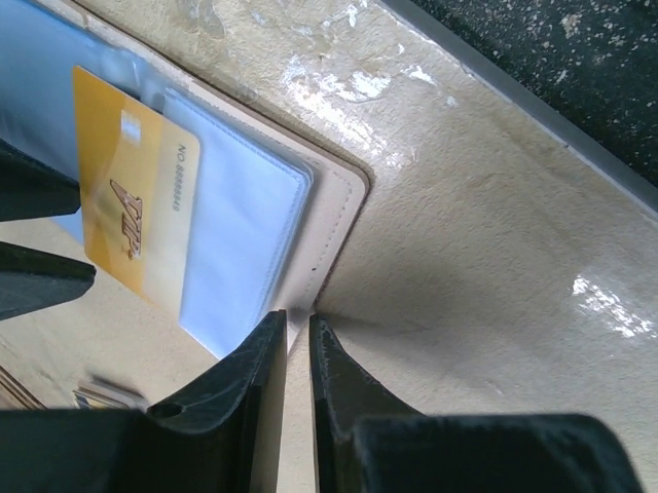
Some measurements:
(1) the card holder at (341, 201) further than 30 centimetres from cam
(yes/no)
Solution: no
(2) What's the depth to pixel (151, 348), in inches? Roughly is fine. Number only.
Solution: 9
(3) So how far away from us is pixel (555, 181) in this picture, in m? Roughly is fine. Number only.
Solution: 0.10
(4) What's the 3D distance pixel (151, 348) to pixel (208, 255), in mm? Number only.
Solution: 101
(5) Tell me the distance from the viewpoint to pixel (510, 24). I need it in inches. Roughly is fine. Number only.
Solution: 4
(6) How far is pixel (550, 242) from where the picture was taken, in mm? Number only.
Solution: 103
